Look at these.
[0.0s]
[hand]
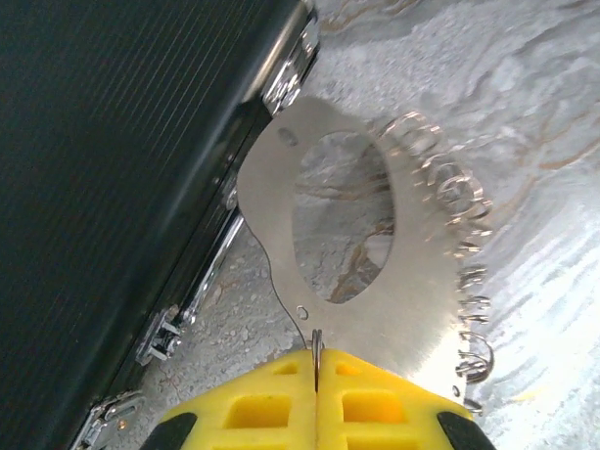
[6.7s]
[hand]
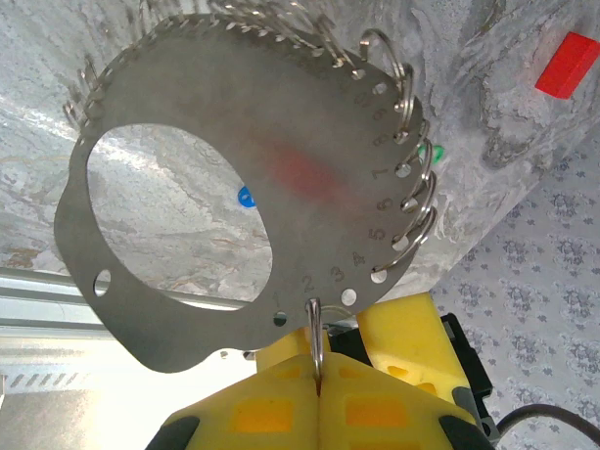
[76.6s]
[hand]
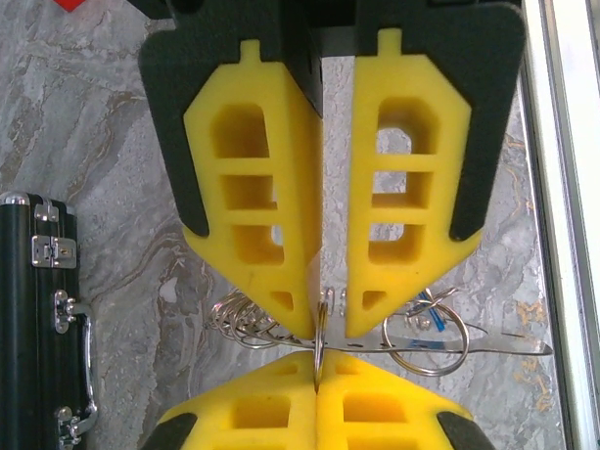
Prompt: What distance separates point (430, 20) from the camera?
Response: 5.6 cm

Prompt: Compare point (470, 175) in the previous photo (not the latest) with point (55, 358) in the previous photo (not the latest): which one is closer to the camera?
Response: point (55, 358) in the previous photo (not the latest)

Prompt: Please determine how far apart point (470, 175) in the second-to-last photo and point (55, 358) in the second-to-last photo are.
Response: 48.5 cm

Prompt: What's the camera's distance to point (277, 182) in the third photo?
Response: 7.2 cm

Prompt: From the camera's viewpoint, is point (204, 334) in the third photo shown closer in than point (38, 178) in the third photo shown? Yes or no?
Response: yes

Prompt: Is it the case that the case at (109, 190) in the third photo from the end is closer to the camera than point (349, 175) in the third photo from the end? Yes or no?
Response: yes

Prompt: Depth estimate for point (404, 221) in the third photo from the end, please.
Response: 21.7 cm

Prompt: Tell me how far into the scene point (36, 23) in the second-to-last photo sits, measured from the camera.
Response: 18.0 cm

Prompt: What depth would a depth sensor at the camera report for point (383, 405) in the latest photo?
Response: 7.1 cm

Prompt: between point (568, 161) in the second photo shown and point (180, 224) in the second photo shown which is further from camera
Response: point (568, 161) in the second photo shown

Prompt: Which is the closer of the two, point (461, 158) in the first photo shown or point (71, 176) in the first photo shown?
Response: point (71, 176) in the first photo shown

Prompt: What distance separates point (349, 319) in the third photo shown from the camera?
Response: 8.4 cm

